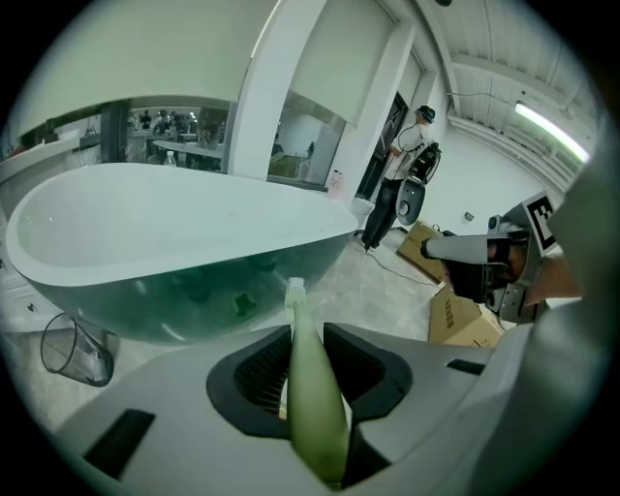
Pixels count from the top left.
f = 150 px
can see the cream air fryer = No.
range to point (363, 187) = 201 centimeters.
